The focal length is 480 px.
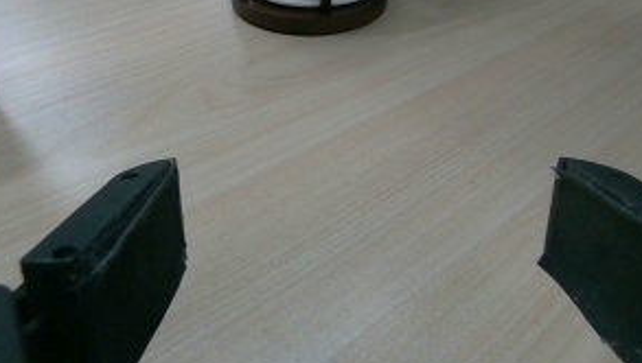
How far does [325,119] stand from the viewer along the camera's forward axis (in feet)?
0.75

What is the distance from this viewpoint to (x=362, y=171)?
20.2cm

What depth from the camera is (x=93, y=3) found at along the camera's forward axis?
0.32 metres

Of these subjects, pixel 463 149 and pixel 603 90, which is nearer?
pixel 463 149

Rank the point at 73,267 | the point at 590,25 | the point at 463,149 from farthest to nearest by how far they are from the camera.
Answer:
the point at 590,25 → the point at 463,149 → the point at 73,267

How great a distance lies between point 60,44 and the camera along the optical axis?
277 millimetres

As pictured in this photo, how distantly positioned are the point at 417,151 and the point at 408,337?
0.09m

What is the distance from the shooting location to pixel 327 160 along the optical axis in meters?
0.21

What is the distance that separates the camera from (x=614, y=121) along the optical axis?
0.755ft

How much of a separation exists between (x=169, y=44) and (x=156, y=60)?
0.02 meters

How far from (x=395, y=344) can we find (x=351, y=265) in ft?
0.10

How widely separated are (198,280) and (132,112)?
0.353 feet

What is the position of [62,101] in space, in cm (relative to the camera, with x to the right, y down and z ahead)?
(-12.9, -4.0, 23.6)

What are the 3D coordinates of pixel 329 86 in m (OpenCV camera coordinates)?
(0.005, -0.050, 0.248)

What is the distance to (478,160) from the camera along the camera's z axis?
0.685ft

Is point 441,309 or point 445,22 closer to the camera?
point 441,309

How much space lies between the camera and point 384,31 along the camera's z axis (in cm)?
29.3

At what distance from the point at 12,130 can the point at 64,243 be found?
19.0cm

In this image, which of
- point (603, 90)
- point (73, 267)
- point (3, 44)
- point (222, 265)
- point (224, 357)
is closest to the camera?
point (73, 267)

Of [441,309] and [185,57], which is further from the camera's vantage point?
[185,57]

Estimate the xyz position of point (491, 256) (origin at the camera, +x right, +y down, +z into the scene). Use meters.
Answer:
(0.061, 0.027, 0.172)

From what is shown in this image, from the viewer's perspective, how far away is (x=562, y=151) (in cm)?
21.4

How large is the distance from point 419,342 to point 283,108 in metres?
0.13
